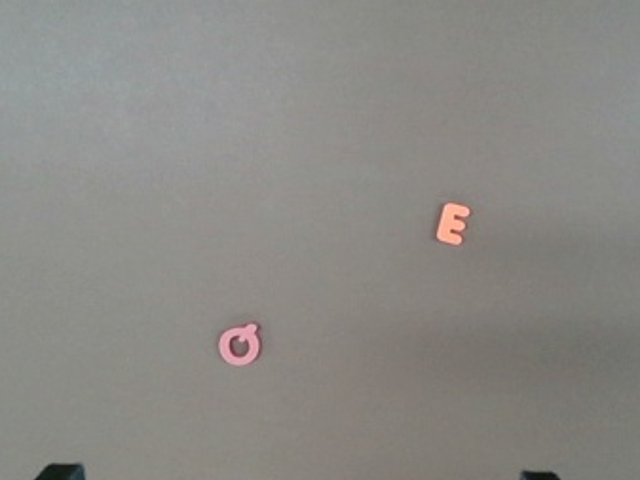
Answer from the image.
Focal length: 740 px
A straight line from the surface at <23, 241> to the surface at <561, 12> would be 47.7cm long.
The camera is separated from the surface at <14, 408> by 63.7cm.
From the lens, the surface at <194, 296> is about 61.9cm away.
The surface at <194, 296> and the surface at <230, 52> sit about 20.3cm from each other.
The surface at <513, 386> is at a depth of 61.9cm.
